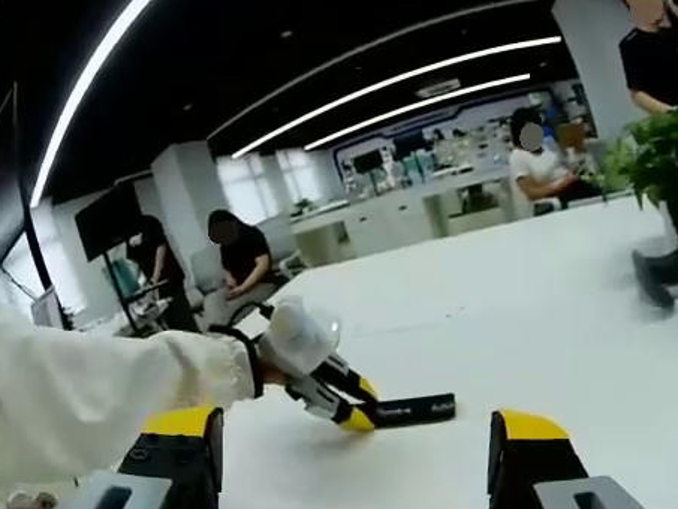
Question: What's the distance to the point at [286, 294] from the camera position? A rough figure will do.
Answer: 1.13m

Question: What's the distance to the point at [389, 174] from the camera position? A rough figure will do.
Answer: 4.32m

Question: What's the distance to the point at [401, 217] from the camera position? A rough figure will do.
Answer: 2.69m

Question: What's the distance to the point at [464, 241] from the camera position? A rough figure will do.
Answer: 0.98m

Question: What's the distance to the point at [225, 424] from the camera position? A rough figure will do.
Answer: 0.47m

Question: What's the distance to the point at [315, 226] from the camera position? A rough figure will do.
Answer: 3.16m

